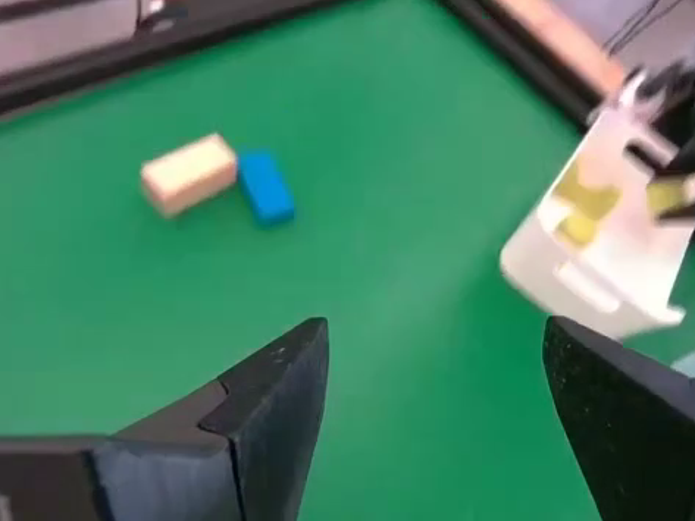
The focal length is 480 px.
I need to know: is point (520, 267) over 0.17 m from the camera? Yep.
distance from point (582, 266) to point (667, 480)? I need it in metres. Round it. 0.32 m.
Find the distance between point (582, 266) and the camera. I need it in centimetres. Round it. 35 cm.
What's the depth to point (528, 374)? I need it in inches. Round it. 15 in.
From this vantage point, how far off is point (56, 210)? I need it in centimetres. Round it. 35 cm.
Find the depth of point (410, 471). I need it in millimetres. 318 mm.
